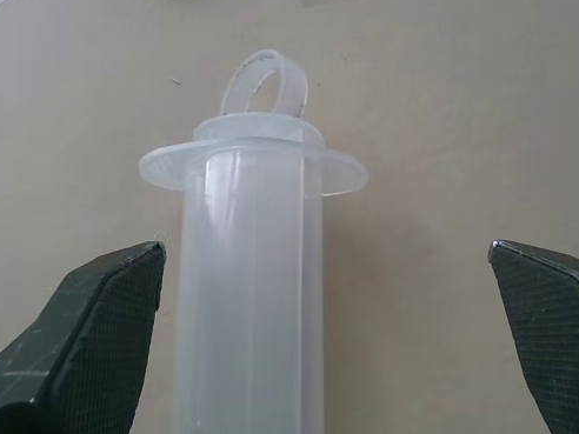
Pick the nearer of pixel (x=487, y=209) and pixel (x=550, y=360). Use a full sentence. -> The nearer to the camera, of pixel (x=487, y=209) and pixel (x=550, y=360), is pixel (x=550, y=360).
Report the depth value at pixel (x=458, y=211). Use m. Use a full sentence. -> Pixel (x=458, y=211) lies at roughly 0.135 metres from the camera.
Let me check the distance from pixel (x=227, y=362) to pixel (x=487, y=209). Use m. Tell me briefly. -> Straight-line distance, pixel (x=227, y=362) to pixel (x=487, y=209): 0.086 metres.
Now determine: pixel (x=137, y=221) or pixel (x=226, y=149), which is farther from the camera? Use a full sentence. -> Of pixel (x=137, y=221) and pixel (x=226, y=149), the more distant from the viewpoint is pixel (x=137, y=221).
what is distance between pixel (x=347, y=52) and pixel (x=550, y=360)
Use m. Use a full sentence. -> Measured in 3D, the distance from pixel (x=347, y=52) to pixel (x=550, y=360) is 0.114 metres.
